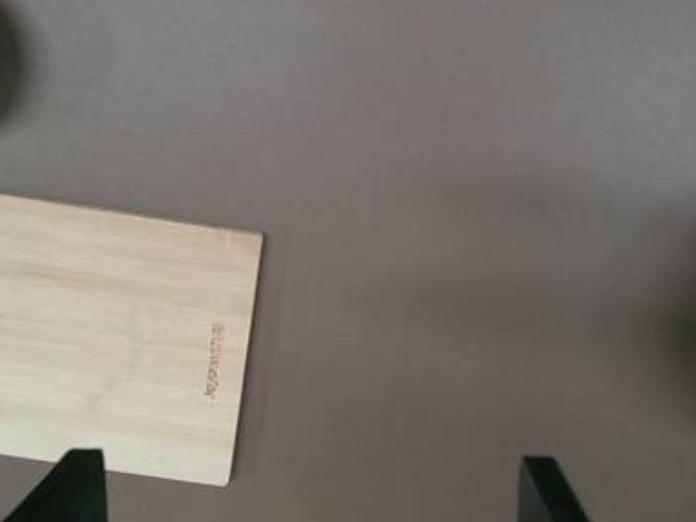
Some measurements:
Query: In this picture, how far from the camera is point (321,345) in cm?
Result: 63.6 cm
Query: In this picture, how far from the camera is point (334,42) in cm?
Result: 57.5 cm
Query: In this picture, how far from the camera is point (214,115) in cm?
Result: 58.8 cm
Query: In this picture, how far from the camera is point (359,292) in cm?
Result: 62.5 cm
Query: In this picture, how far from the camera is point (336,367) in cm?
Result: 64.1 cm
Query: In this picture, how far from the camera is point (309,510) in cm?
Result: 67.3 cm
